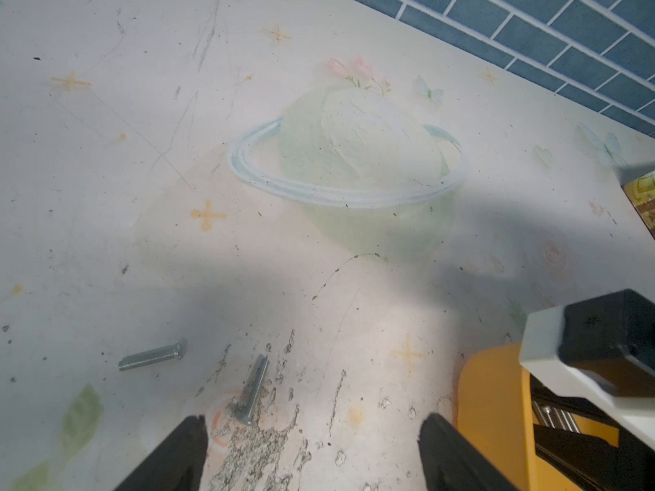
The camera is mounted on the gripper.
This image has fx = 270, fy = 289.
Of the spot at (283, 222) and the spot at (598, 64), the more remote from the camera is the spot at (598, 64).
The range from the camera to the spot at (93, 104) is 200 mm.
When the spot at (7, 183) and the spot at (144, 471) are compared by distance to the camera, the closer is the spot at (144, 471).
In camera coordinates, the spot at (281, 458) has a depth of 161 mm.
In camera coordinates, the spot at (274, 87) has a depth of 273 mm.
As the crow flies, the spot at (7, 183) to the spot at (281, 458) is 232 mm.
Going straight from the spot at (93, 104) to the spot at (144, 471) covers 240 mm.
